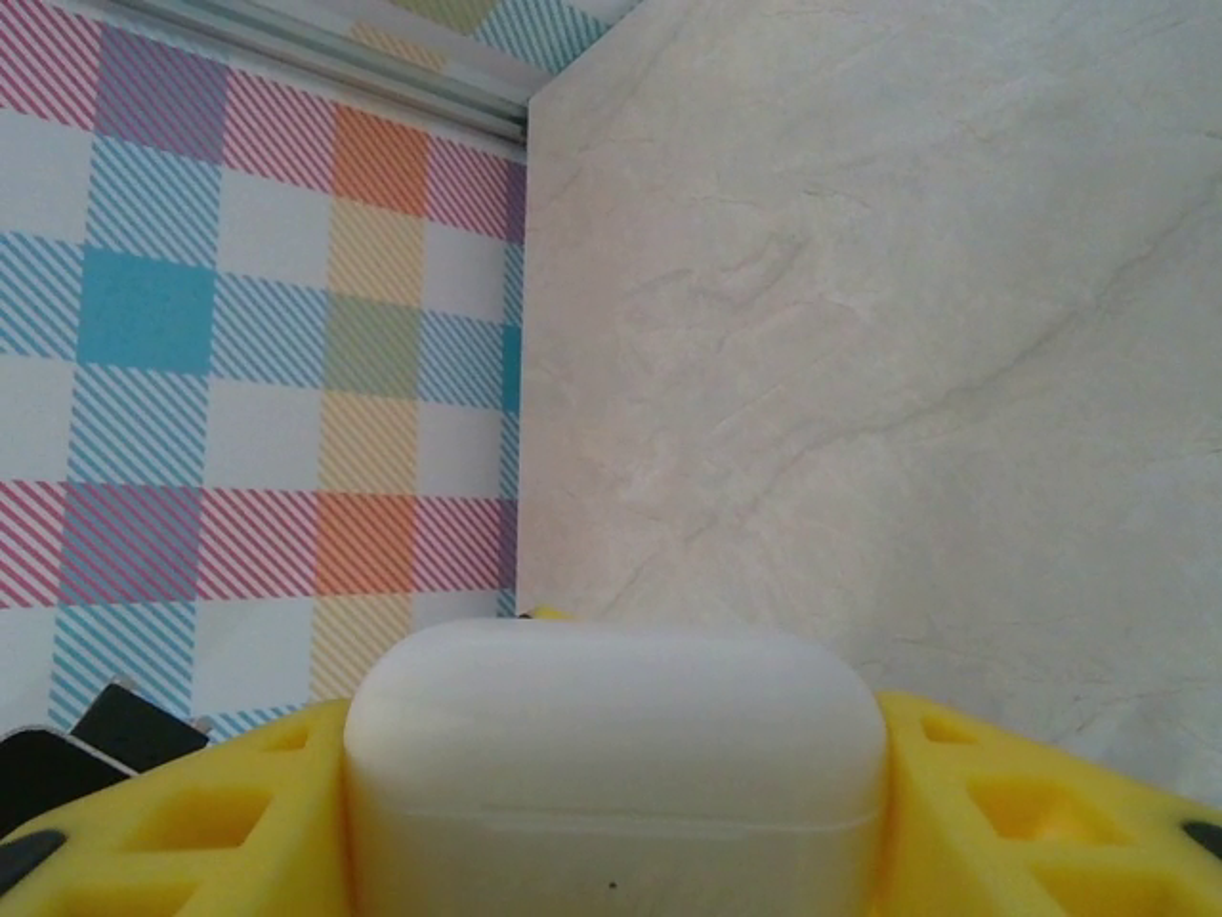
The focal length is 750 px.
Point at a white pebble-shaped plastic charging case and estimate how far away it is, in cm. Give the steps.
Location: (545, 768)
Endpoints: (348, 768), (884, 768)
Size in pixels = 884 - 348 = 536 px
True size ≈ 5.2 cm
Depth = focal length · true size / size in pixels = 750 · 5.2 / 536 = 7.3 cm
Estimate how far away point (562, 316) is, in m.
0.635
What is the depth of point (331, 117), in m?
0.663
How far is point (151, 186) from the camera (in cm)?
57.4
